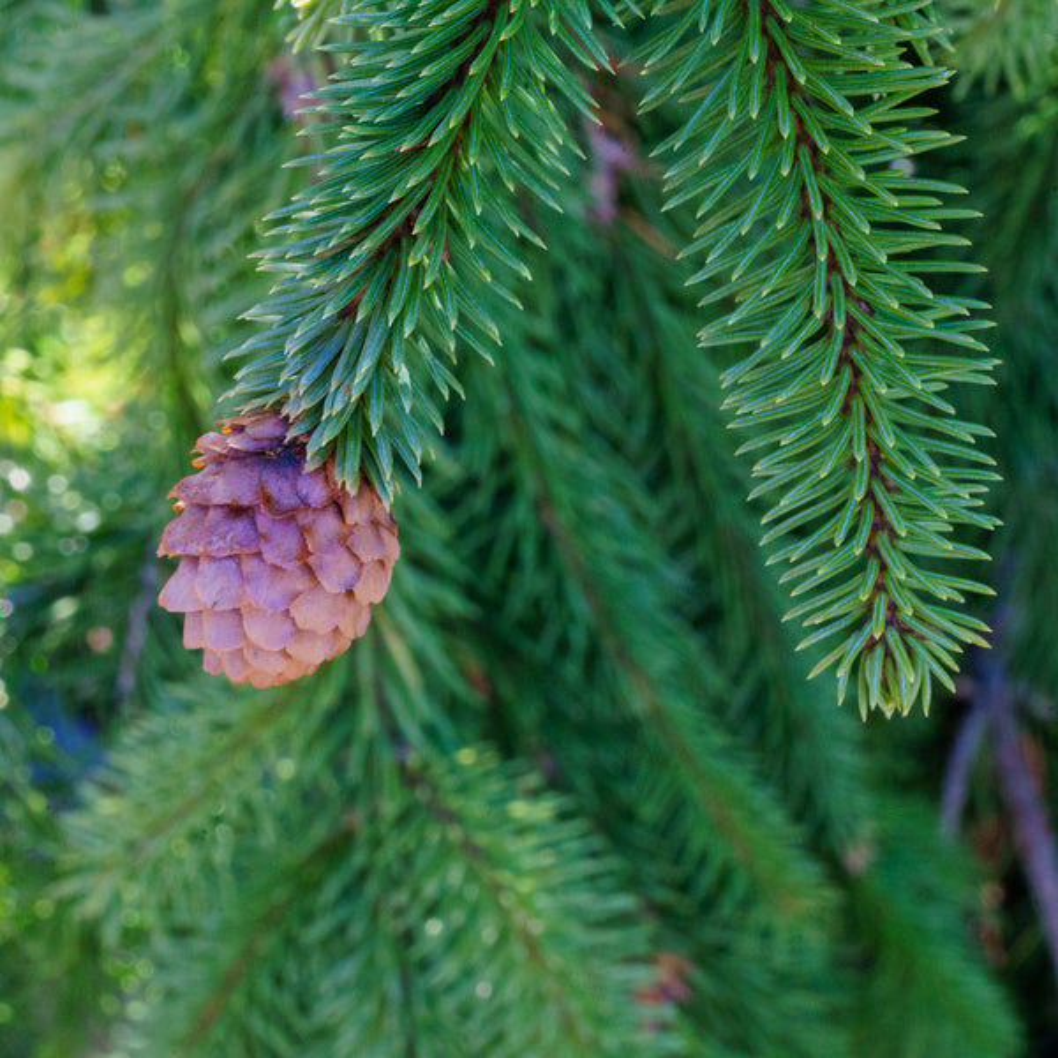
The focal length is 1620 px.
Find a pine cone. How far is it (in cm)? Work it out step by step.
Location: (272, 554)
Opposite edges: (251, 417), (293, 678)
Apparent span = sqrt((293 - 251)**2 + (678 - 417)**2) = 264 px
True span ~ 4.2 cm
Distance = focal length * true span / apparent span = 1620 * 4.2 / 264 = 25.8 cm
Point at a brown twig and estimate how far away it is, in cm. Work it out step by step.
Location: (960, 769)
Opposite edges: (946, 836), (977, 702)
Apparent span = sqrt((977 - 946)**2 + (836 - 702)**2) = 138 px
True span ~ 4.2 cm
Distance = focal length * true span / apparent span = 1620 * 4.2 / 138 = 49.3 cm
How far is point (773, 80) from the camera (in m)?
0.243
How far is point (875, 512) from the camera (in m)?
0.244
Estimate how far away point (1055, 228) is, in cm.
37.1
